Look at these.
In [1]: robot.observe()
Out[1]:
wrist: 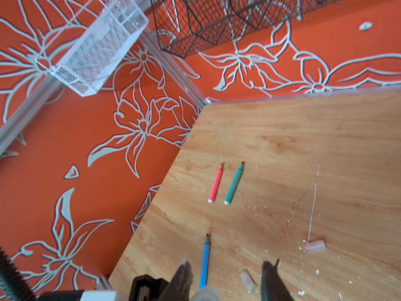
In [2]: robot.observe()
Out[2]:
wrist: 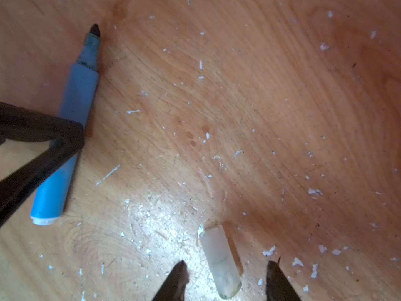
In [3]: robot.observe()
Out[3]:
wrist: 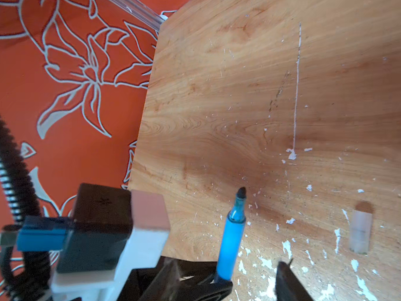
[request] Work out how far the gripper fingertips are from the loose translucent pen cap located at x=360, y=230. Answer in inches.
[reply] 6.0
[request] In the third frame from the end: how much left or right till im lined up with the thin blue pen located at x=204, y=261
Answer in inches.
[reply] left: 1.8
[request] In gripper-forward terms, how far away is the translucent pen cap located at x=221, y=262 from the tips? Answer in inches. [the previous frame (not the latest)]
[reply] 0.9
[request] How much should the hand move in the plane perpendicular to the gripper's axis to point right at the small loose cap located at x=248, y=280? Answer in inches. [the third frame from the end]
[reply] right: 2.0 and down: 12.0
